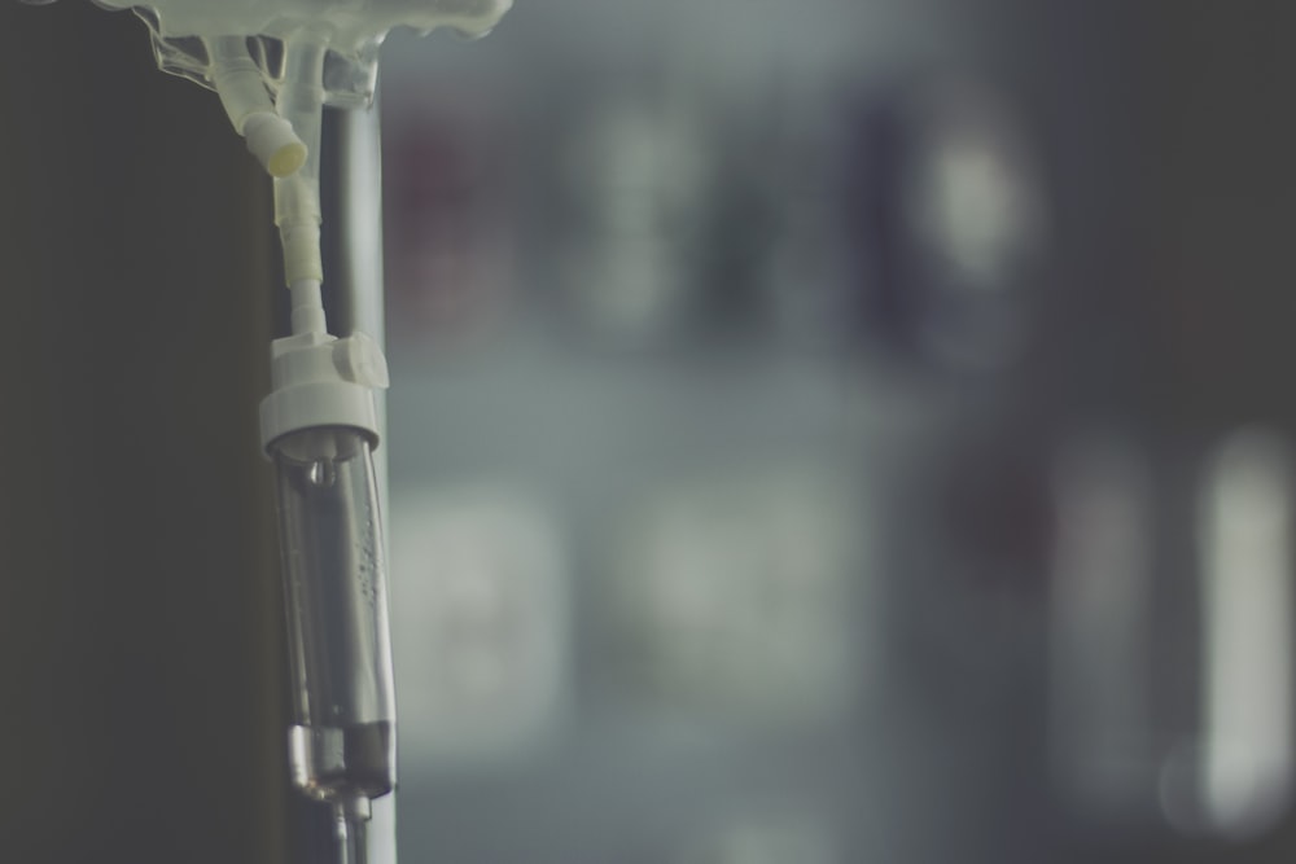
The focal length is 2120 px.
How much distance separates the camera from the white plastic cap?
33cm.
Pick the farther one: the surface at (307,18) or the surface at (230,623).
The surface at (230,623).
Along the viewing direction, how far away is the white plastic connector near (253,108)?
34cm.
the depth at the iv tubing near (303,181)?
34cm.
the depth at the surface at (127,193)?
40cm.
